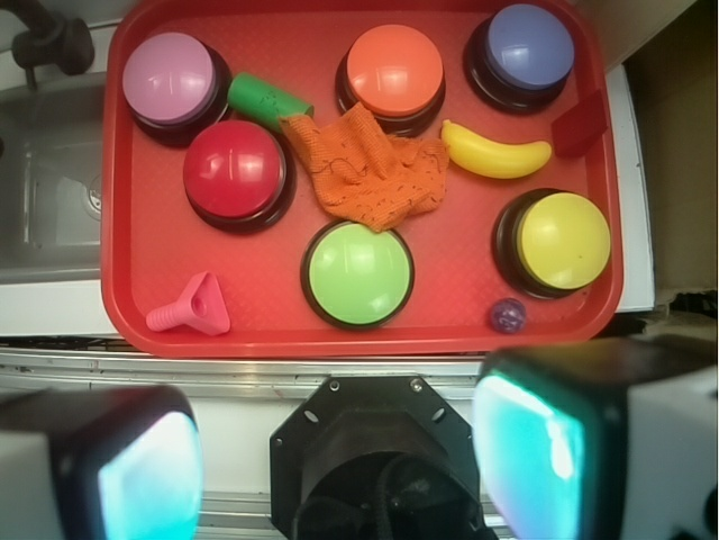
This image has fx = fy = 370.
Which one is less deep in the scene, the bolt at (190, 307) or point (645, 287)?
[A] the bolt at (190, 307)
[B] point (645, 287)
[A]
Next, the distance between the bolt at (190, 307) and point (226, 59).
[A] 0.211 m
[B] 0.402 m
[A]
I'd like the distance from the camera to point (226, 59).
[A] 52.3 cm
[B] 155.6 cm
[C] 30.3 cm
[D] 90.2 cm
[C]
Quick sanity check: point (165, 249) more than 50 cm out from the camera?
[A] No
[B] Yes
[A]
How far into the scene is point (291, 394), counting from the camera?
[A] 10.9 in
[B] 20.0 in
[A]
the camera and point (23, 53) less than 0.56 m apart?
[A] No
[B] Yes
[B]
